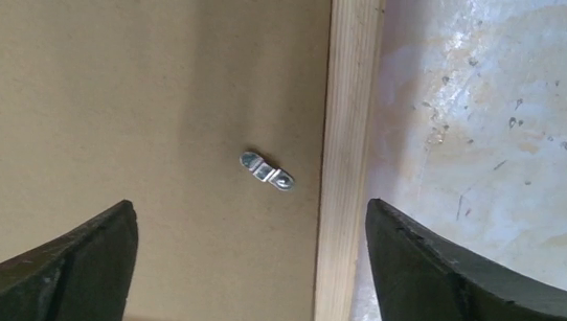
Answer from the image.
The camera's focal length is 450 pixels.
Question: I need the actual distance from the small metal turn-clip near (267, 168) to the spot at (488, 29), not the on-screen one.
A. 53 millimeters
B. 95 millimeters
Answer: B. 95 millimeters

Question: What is the distance between the camera and the small metal turn-clip near (267, 168)?
A. 112 millimeters
B. 40 millimeters
C. 186 millimeters
D. 67 millimeters
Answer: C. 186 millimeters

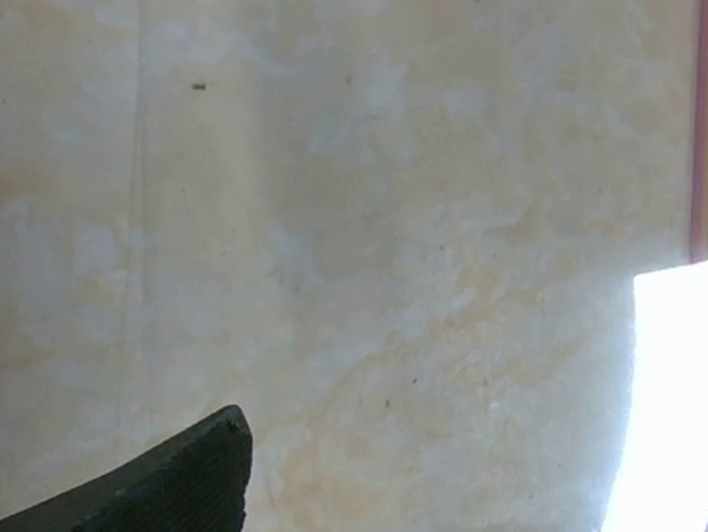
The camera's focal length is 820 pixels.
Question: I need the actual distance from the spot at (325, 322) to the spot at (507, 506), not the on-screen one.
A. 112 millimeters
B. 60 millimeters
Answer: A. 112 millimeters

Question: What is the distance between the camera and the spot at (507, 506)?
A. 336 millimeters
B. 735 millimeters
Answer: A. 336 millimeters

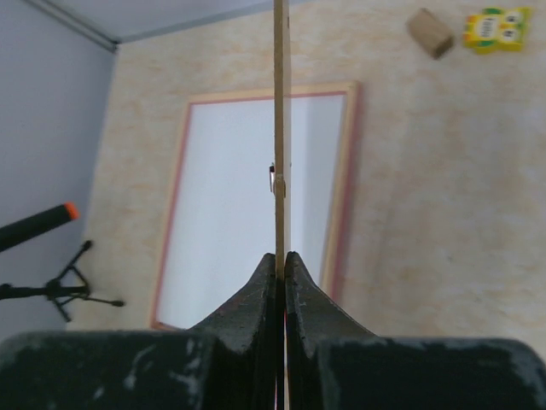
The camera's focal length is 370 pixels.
Question: I need the actual distance from the yellow toy near (496, 27) to the spot at (496, 19), not the on-screen one. Measure in mm.
Answer: 11 millimeters

Question: What is the distance between the camera and the small brown block near (430, 32)?
A. 472 millimeters
B. 241 millimeters
Answer: A. 472 millimeters

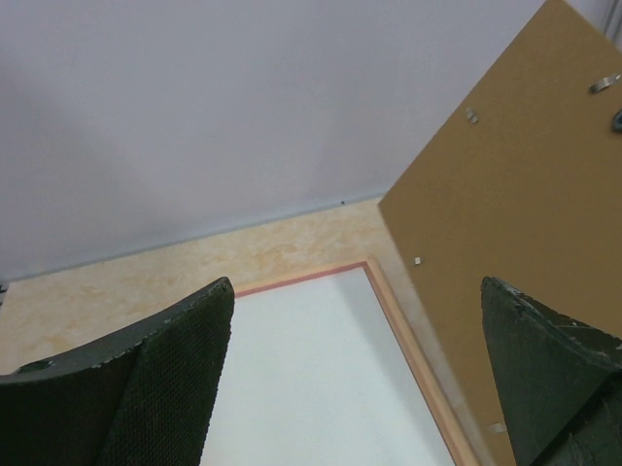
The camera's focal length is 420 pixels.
Question: I need the actual distance from the spot at (222, 401) to the frame rail near (415, 359), not the on-screen one.
A. 480 millimeters
B. 144 millimeters
C. 262 millimeters
Answer: C. 262 millimeters

Question: What is the distance between the camera and the spot at (287, 347)?
A. 610 millimeters
B. 294 millimeters
Answer: A. 610 millimeters

